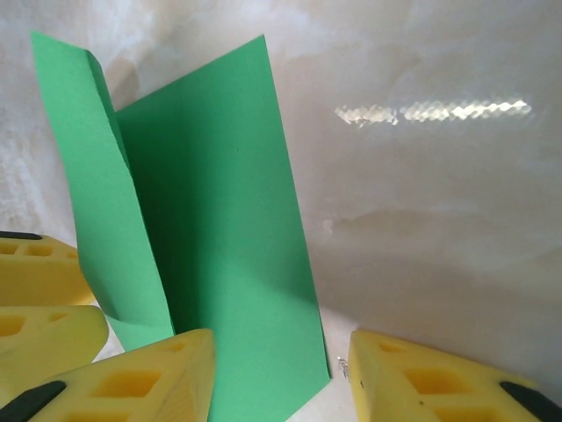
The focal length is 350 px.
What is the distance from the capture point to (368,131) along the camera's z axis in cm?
7.2

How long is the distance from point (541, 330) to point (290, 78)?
72 millimetres

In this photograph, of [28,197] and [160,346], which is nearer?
[160,346]

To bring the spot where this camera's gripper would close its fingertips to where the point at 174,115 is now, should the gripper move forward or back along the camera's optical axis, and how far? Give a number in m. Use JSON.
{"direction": "forward", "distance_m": 0.018}

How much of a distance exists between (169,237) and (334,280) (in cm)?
7.2

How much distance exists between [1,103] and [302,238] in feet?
0.81

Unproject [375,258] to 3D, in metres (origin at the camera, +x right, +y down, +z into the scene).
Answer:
(0.022, 0.010, 0.079)

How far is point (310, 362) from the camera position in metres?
0.10

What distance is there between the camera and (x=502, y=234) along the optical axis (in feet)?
0.20

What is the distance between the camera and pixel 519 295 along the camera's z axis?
62mm

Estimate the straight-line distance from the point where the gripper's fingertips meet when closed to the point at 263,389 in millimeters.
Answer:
38

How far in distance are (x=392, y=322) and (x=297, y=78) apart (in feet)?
0.20

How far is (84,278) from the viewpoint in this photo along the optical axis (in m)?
0.13

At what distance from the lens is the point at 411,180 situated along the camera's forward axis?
0.07 metres

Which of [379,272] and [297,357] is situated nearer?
[379,272]

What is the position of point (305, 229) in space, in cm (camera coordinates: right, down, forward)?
(0.6, 0.4, 9.0)

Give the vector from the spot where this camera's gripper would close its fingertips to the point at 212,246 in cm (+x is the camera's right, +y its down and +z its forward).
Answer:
(-2.4, -2.5, 2.4)

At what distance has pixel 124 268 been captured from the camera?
0.11 meters

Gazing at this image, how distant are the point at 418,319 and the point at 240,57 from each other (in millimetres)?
76

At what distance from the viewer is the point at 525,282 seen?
0.201ft

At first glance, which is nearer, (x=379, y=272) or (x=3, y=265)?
(x=379, y=272)

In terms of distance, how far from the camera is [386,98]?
0.07m

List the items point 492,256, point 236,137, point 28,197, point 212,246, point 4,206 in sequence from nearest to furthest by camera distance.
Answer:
point 492,256 → point 236,137 → point 212,246 → point 28,197 → point 4,206

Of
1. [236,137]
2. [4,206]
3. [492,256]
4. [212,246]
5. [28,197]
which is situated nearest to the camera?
[492,256]

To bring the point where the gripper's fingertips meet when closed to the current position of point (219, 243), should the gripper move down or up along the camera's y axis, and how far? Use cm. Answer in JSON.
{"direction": "up", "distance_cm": 2.6}

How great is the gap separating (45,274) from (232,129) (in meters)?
0.10

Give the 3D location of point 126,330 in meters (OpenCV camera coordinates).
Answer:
(-0.059, 0.044, 0.131)
